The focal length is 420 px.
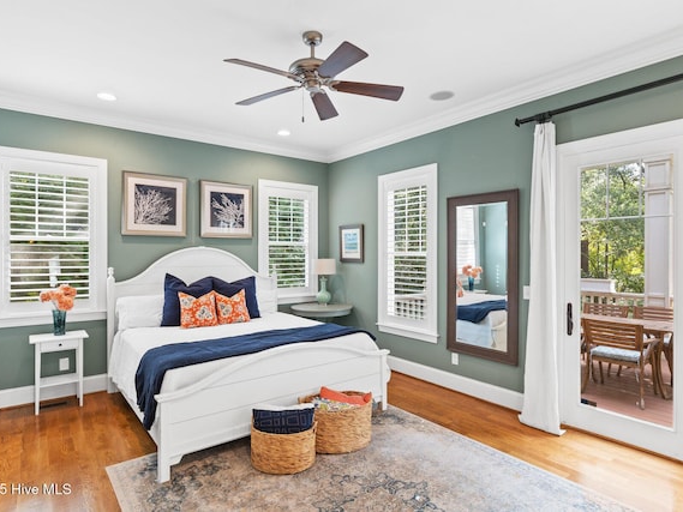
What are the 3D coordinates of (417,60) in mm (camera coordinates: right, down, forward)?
(564, -1458, 3088)

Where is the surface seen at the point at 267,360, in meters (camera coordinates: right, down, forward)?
(-0.53, 0.74, 2.95)

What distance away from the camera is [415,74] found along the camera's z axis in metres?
3.33

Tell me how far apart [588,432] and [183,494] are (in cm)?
291

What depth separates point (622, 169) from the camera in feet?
9.86

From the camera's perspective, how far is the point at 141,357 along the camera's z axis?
3.13m

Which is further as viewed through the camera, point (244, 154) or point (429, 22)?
point (244, 154)

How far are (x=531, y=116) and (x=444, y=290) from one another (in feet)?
6.01

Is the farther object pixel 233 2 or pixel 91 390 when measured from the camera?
pixel 91 390

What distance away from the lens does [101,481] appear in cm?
257

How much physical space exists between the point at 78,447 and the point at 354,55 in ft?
10.6

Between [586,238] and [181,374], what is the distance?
309cm

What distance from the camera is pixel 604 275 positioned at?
122 inches

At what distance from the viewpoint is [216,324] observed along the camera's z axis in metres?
4.06

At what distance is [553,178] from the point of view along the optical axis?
3292 mm

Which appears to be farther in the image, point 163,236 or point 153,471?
point 163,236

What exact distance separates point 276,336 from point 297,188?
8.96ft

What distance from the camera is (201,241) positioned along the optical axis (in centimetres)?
489

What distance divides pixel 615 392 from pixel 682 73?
2.24m

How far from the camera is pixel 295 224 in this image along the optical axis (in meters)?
5.68

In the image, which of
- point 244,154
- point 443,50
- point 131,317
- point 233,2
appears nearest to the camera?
point 233,2

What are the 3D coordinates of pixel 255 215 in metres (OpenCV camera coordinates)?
(-1.10, -0.52, 5.28)

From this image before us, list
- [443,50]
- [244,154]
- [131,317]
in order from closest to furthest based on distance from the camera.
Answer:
[443,50] < [131,317] < [244,154]
